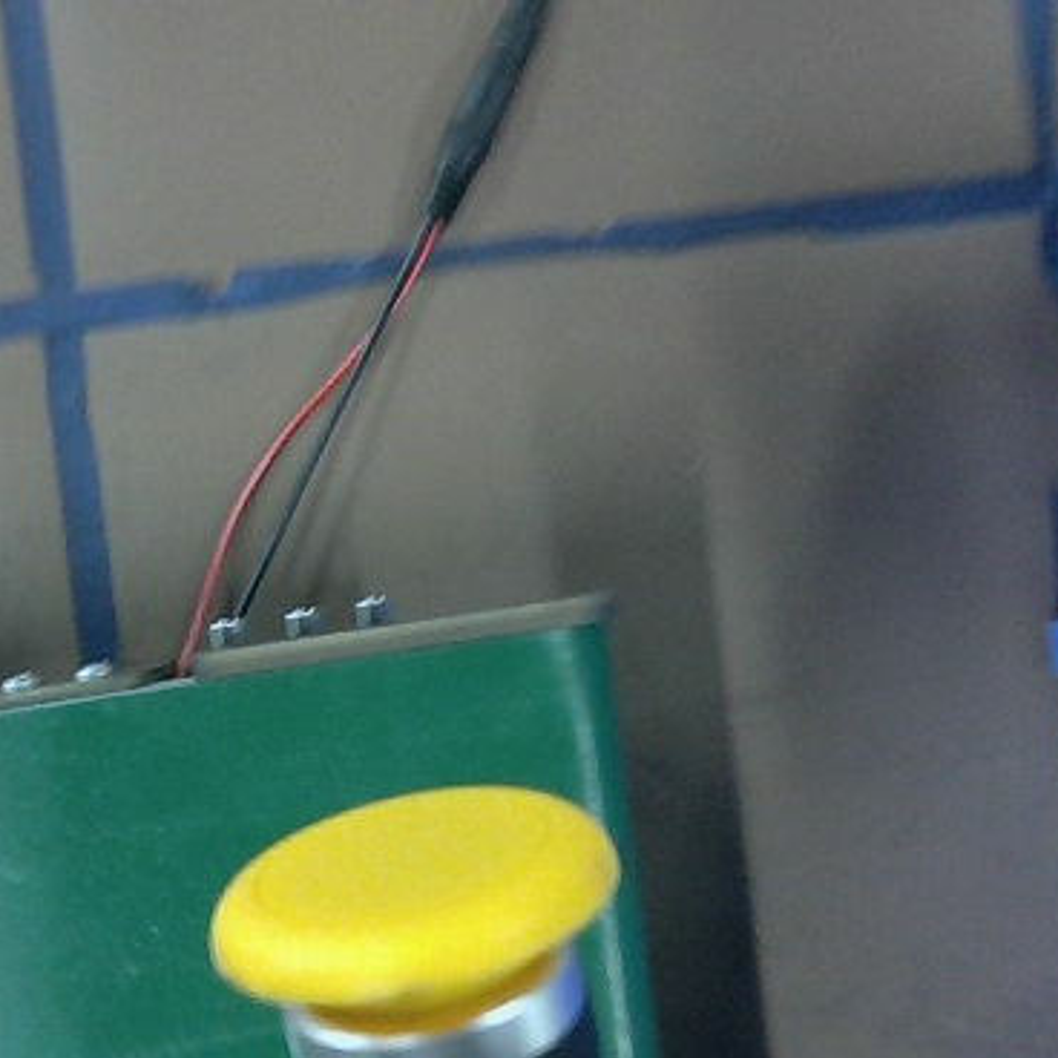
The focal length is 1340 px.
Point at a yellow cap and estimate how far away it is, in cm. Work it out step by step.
Location: (398, 918)
Edge pixels: (217, 909), (599, 909)
Span in the image = 599 - 217 = 382 px
Actual span: about 4.2 cm
Distance = focal length * actual span / span in the image = 1340 * 4.2 / 382 = 14.7 cm
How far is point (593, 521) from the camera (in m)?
0.323
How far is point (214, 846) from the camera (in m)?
0.259
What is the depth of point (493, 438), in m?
0.321
